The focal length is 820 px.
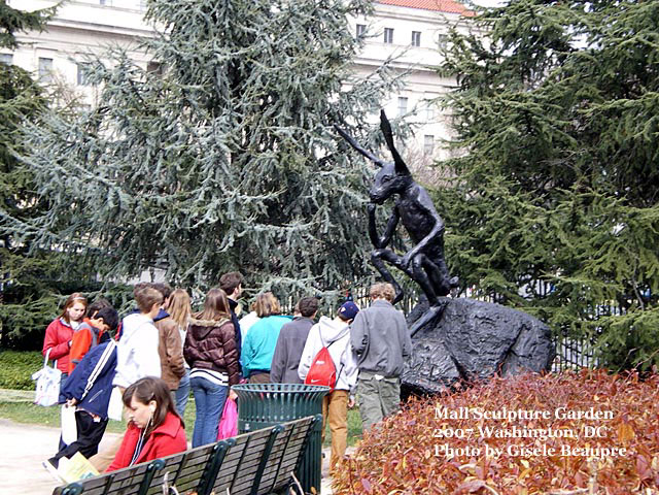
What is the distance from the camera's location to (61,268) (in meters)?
18.1

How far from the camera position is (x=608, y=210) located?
12984mm

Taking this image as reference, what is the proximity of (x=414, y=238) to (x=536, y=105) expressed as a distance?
4.80 meters

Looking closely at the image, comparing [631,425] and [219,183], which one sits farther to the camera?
[219,183]

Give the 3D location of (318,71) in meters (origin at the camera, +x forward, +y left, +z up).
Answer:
(16.17, 0.21, 3.45)

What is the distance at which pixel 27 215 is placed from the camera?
19.9 meters

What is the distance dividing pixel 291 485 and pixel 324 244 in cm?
1131

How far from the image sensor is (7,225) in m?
17.3

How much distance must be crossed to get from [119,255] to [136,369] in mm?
10739

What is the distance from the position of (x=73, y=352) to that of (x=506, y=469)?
206 inches

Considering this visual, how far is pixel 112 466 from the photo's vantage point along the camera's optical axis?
5.21 metres

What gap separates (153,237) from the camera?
16.9 m

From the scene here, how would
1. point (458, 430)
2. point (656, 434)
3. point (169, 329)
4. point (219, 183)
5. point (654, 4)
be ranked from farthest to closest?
point (219, 183)
point (654, 4)
point (169, 329)
point (458, 430)
point (656, 434)

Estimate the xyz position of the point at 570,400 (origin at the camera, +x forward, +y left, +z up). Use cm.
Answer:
(655, -192, -122)

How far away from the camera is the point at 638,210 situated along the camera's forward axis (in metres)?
12.6

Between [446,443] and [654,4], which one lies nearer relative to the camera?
[446,443]

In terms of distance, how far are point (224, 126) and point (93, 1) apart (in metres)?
31.7

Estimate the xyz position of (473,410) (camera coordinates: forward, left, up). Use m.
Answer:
(5.96, -1.04, -1.18)

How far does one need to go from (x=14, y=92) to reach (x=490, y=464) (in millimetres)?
19394

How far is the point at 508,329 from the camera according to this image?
10.4 meters

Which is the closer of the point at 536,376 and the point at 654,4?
the point at 536,376

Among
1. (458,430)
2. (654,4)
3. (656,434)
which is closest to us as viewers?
(656,434)

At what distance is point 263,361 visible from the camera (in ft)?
29.0
